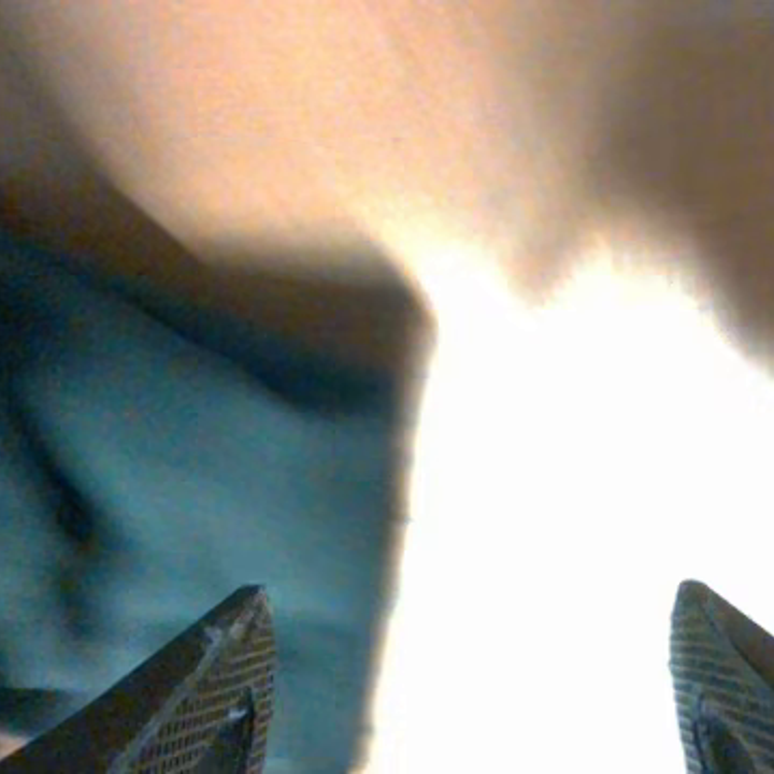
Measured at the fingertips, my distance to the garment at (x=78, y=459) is 14.6 cm.
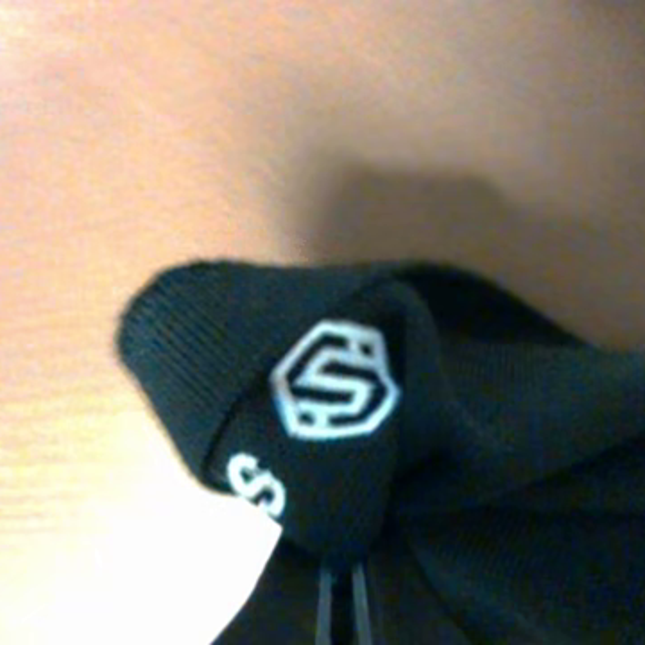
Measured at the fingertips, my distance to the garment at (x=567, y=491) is 4.7 cm.
